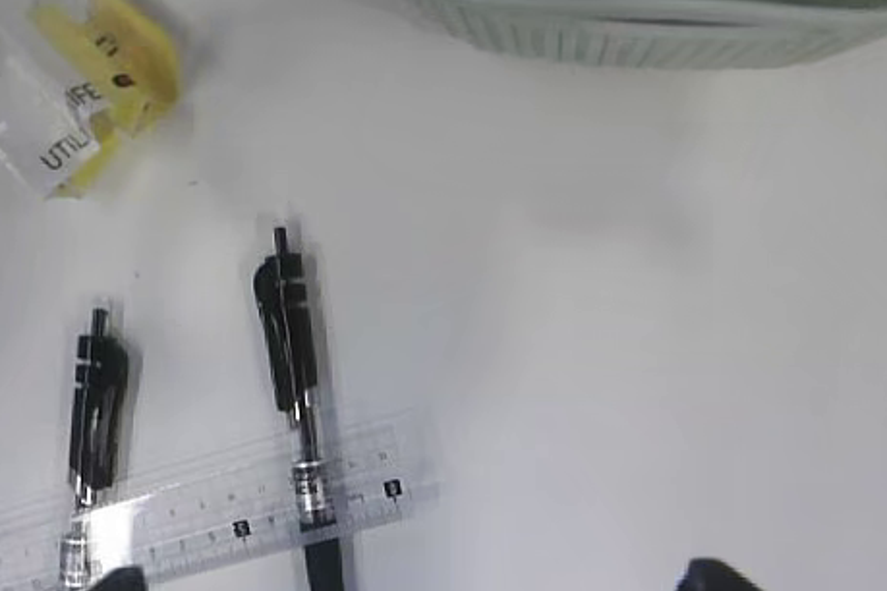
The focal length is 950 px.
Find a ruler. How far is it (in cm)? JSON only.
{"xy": [194, 516], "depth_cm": 30.2}
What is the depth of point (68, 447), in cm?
31.3
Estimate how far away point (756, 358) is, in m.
0.29
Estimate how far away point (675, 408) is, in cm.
29.1
